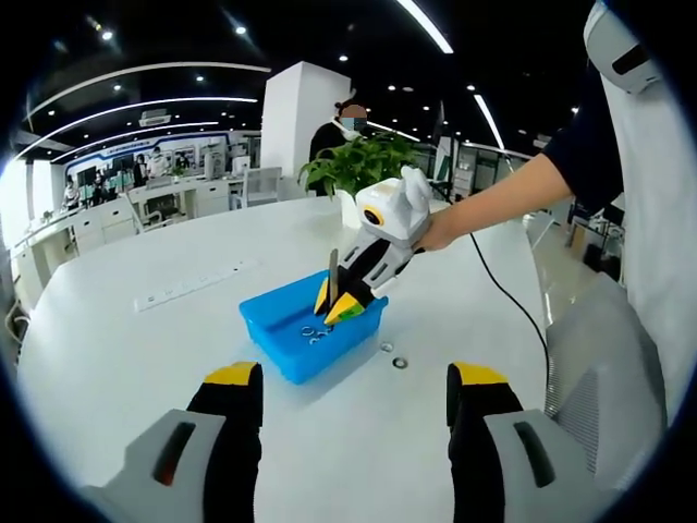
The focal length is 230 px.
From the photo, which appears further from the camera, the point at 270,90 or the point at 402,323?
the point at 270,90

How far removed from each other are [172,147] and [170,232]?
5.646 meters

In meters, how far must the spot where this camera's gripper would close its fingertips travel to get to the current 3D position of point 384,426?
0.126

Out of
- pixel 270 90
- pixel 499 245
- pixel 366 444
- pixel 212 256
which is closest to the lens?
pixel 366 444

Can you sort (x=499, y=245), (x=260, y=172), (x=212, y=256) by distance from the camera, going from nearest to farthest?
(x=212, y=256) < (x=499, y=245) < (x=260, y=172)

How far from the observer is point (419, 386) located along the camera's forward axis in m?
0.230

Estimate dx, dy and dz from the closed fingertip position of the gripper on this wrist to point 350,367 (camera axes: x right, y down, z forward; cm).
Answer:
(-0.7, 6.7, 13.8)

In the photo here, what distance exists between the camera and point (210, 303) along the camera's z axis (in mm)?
332

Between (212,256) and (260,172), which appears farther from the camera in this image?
(260,172)

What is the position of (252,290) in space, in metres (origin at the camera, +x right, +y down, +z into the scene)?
(-0.182, 0.051, 0.386)

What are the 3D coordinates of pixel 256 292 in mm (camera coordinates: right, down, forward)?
(-171, 54, 379)

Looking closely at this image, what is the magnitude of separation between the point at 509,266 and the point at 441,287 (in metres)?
0.316

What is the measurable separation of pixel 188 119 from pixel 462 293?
6.554 m

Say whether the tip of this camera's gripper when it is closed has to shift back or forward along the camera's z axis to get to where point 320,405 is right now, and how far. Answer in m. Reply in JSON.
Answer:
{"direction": "forward", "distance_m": 0.086}

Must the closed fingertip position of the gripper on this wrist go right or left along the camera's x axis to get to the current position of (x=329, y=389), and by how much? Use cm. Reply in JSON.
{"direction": "left", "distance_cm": 2.9}

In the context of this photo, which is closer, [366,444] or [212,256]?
[366,444]

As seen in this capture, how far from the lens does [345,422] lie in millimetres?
186

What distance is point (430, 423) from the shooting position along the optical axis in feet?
0.601

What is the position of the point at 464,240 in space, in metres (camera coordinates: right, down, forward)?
(0.408, -0.080, 0.771)

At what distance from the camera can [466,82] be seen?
2567mm

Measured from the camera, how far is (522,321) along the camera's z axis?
0.337 m

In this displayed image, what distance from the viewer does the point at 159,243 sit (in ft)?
1.776

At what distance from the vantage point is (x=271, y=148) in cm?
313.4

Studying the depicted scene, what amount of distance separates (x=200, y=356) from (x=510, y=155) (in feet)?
20.772

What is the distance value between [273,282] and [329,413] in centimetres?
28.0

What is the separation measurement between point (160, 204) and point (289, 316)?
3.580 metres

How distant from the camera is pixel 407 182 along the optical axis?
226 mm
